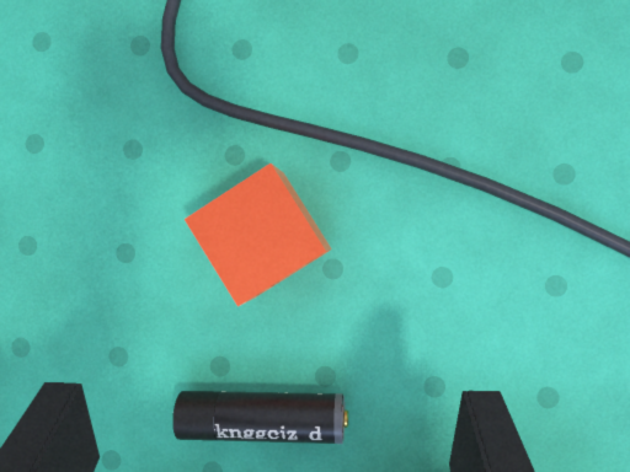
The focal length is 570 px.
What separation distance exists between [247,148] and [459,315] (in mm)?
83

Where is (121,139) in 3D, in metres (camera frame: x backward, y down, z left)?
(-0.184, -0.031, 0.062)

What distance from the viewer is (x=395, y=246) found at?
17.5 cm

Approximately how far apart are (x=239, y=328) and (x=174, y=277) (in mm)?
27

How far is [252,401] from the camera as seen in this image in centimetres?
16.8

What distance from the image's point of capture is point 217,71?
18.1cm

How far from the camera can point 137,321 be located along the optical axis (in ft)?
0.600

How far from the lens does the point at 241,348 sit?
0.179 m

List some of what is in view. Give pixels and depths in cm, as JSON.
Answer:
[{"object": "block", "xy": [257, 234], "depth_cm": 15.5}, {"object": "battery", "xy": [260, 417], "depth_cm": 16.5}]

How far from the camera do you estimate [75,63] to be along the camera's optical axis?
0.185 metres

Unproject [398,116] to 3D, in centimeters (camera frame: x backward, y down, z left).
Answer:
(-17.5, -3.7, -2.5)

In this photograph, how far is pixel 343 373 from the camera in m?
0.176

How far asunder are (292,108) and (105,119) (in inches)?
2.40

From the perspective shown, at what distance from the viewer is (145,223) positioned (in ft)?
0.599

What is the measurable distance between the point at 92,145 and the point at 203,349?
0.075 meters
